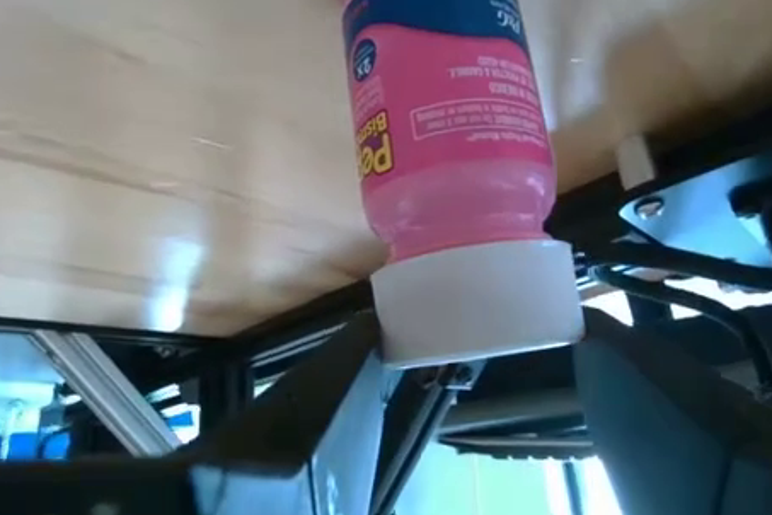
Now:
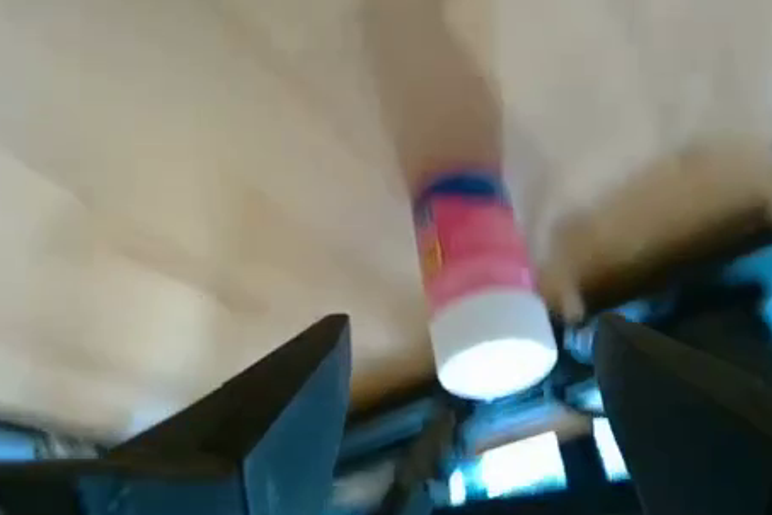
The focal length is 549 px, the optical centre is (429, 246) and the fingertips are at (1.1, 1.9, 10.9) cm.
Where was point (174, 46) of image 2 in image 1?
out of view
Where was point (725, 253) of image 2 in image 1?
out of view
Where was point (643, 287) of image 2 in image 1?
[747, 136]
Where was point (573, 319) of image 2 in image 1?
[636, 184]
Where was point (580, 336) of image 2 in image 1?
[644, 206]
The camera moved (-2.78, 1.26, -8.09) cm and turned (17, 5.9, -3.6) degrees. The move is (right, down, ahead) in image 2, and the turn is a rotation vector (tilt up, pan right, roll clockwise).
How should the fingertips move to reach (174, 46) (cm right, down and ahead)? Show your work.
Match in image 1: out of view, so can't triangulate
Depth by eye ≈ 15.0 cm
Right of the camera = (x - centre x) × depth / focal length = (174 - 429) × 15.0 / 549 = -7.0 cm
Down from the camera = (y - centre y) × depth / focal length = (46 - 246) × 15.0 / 549 = -5.5 cm
From the fingertips = (right, down, depth) - fingertips = (-7.0, -5.5, 15.0) - (1.1, 1.9, 10.9) = (-8.1, -7.4, 4.1) cm
If I closed now, would that point be between the fingertips? no
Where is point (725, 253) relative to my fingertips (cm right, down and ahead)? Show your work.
Match in image 1: out of view, so can't triangulate
Depth by eye ≈ 25.2 cm
Right of the camera = (x - centre x) × depth / focal length = (725 - 429) × 25.2 / 549 = 13.6 cm
Down from the camera = (y - centre y) × depth / focal length = (253 - 246) × 25.2 / 549 = 0.3 cm
From the fingertips = (right, down, depth) - fingertips = (13.6, 0.3, 25.2) - (1.1, 1.9, 10.9) = (12.5, -1.6, 14.3) cm
If I closed now, would that point be between the fingertips? no
